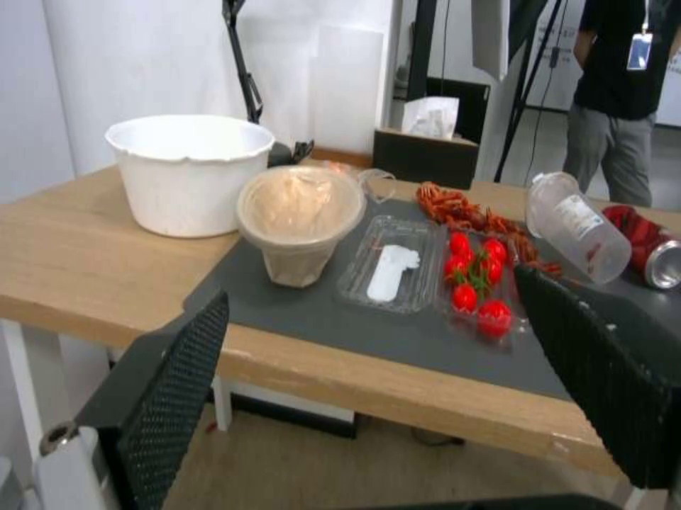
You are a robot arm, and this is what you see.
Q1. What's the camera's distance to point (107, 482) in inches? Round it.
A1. 3

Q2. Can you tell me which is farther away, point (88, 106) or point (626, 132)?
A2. point (626, 132)

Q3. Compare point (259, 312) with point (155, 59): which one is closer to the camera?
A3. point (259, 312)

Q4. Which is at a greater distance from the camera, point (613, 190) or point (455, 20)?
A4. point (455, 20)

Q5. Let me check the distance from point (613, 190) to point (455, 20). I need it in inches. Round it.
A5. 53

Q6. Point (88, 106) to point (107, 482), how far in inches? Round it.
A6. 47

